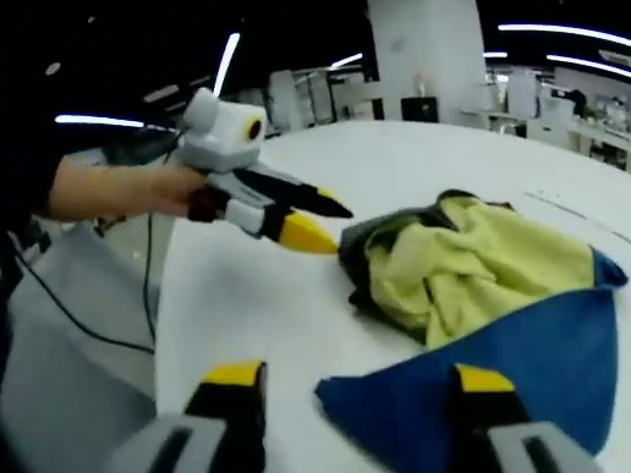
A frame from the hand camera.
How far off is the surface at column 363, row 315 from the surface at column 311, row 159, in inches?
Somewhere around 25.5 inches.
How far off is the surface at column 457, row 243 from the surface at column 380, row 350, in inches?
Somewhere around 3.9 inches.
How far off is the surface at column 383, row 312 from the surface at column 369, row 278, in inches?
Somewhere around 1.2 inches.
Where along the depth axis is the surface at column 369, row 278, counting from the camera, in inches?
8.2 inches from the camera.
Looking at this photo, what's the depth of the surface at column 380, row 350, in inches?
6.7 inches.
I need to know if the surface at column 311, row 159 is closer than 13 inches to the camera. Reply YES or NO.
NO
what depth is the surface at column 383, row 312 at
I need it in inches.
Around 7.9 inches.
